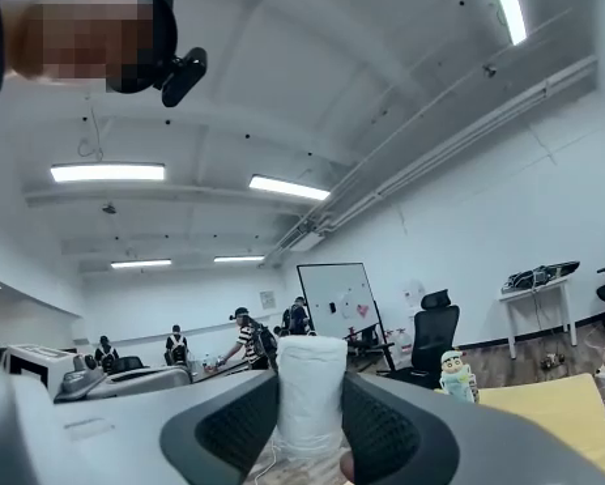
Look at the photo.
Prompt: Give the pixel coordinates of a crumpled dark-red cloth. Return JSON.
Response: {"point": null}

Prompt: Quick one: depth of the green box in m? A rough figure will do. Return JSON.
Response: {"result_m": null}

Prompt: Locate the figurine and estimate the distance from the camera (m). Return JSON.
Response: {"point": [456, 374], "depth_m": 0.4}

